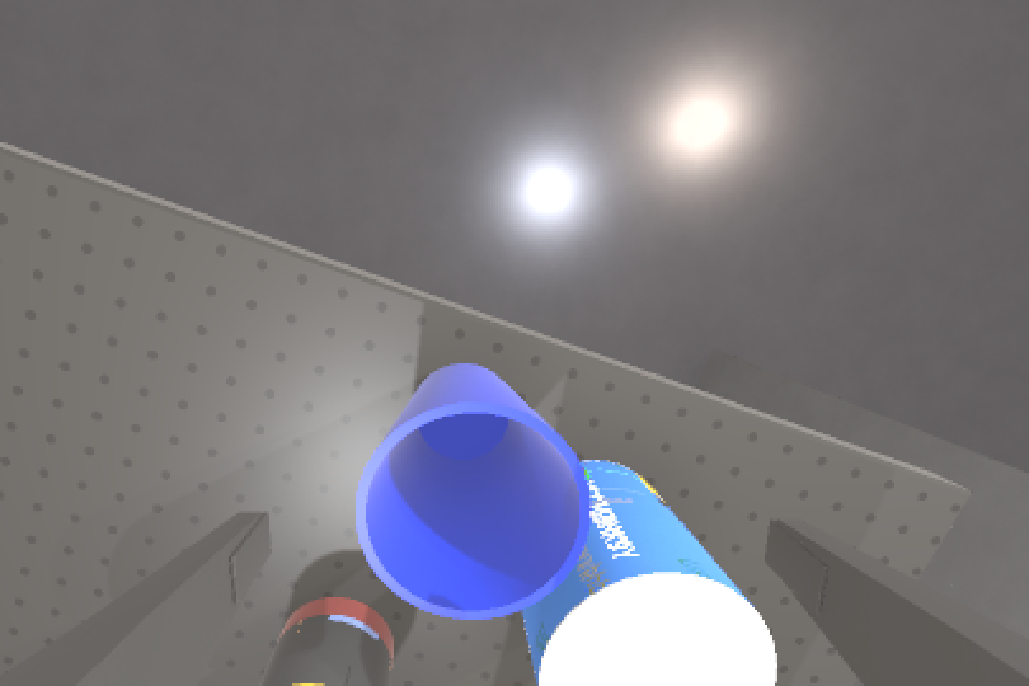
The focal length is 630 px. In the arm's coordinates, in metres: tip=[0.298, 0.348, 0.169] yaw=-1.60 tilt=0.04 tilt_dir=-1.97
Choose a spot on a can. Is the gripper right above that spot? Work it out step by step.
Can: pixel (646, 641)
Where the gripper would land: (477, 375)
Gap right in the picture ≈ 0.046 m
Gap up in the picture ≈ -0.059 m
Picture right, in the arm's axes = (cos(yaw), sin(yaw)) = (cos(-1.60), sin(-1.60)) = (-0.029, -1.000)
Picture up, in the arm's axes = (-sin(yaw), cos(yaw)) = (1.000, -0.029)
Move = gap right × picture right + gap up × picture up = 0.046 × (-0.029, -1.000) + (-0.059) × (1.000, -0.029) = (-0.060, -0.044) m
Goal = tip + move = (0.298, 0.348) + (-0.060, -0.044) = (0.238, 0.304) m
Distance to move = √((-0.060)² + (-0.044)²) = 0.074 m
Lined up (within 0.02 m)? 0.074 ≥ 0.02, so no
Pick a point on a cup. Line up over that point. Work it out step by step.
Cup: pixel (471, 499)
Where the gripper would land: (477, 375)
Gap right in the picture ≈ -0.004 m
Gap up in the picture ≈ -0.042 m
Picture right, in the arm's axes = (cos(yaw), sin(yaw)) = (cos(-1.60), sin(-1.60)) = (-0.029, -1.000)
Picture up, in the arm's axes = (-sin(yaw), cos(yaw)) = (1.000, -0.029)
Move = gap right × picture right + gap up × picture up = -0.004 × (-0.029, -1.000) + (-0.042) × (1.000, -0.029) = (-0.042, 0.005) m
Goal = tip + move = (0.298, 0.348) + (-0.042, 0.005) = (0.256, 0.353) m
Distance to move = √((-0.042)² + 0.005²) = 0.042 m
Lined up already (within 0.02 m)? 0.042 ≥ 0.02, so no
